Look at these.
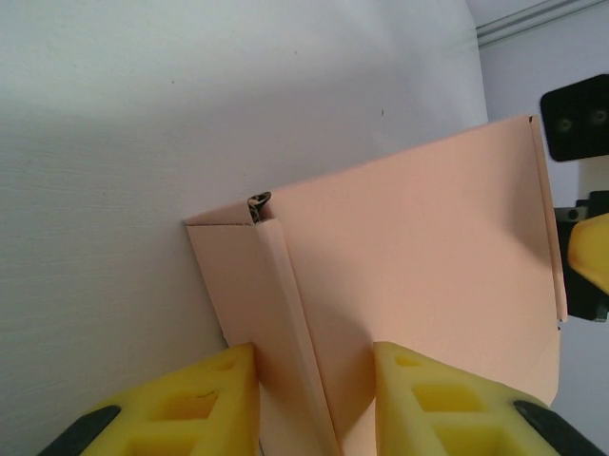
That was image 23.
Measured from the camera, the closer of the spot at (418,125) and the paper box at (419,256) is the paper box at (419,256).
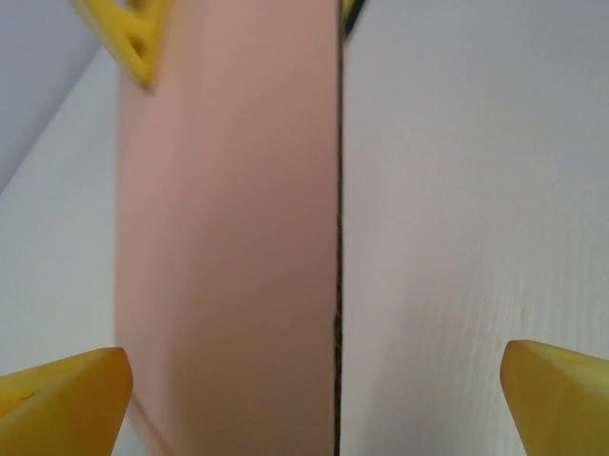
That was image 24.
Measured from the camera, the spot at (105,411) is 8.4 centimetres away.
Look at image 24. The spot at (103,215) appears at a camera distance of 34.2 centimetres.
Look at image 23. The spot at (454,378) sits 7.1 centimetres from the camera.
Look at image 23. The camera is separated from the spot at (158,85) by 10.1 centimetres.
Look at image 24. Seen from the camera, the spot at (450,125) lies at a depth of 24.2 centimetres.
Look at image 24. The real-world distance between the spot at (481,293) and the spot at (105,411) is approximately 17.3 centimetres.
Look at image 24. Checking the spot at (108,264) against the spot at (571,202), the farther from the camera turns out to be the spot at (108,264).
